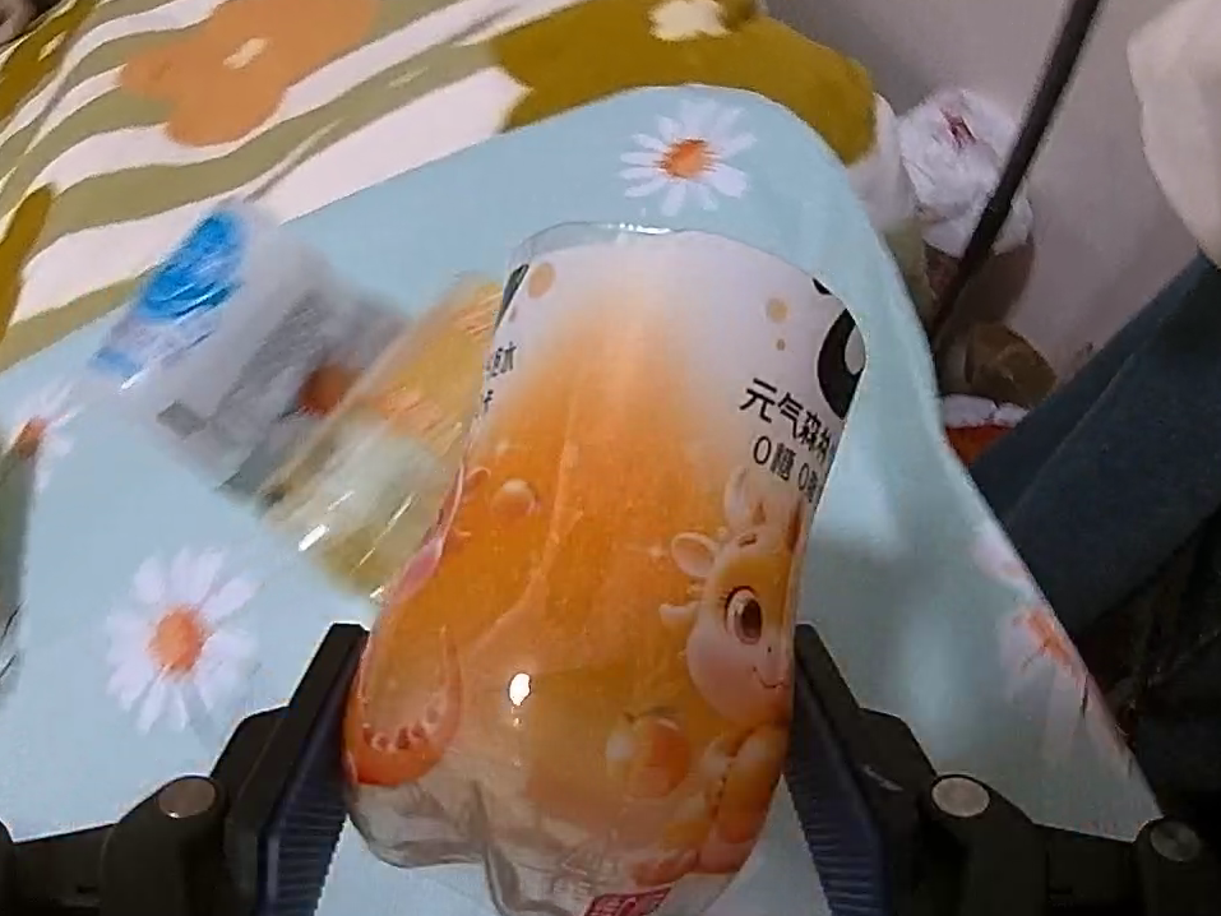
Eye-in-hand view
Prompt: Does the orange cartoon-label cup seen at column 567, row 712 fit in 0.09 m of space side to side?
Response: Yep.

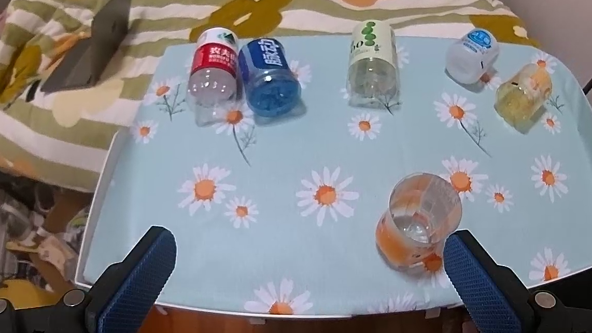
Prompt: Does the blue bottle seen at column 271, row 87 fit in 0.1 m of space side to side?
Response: Yep.

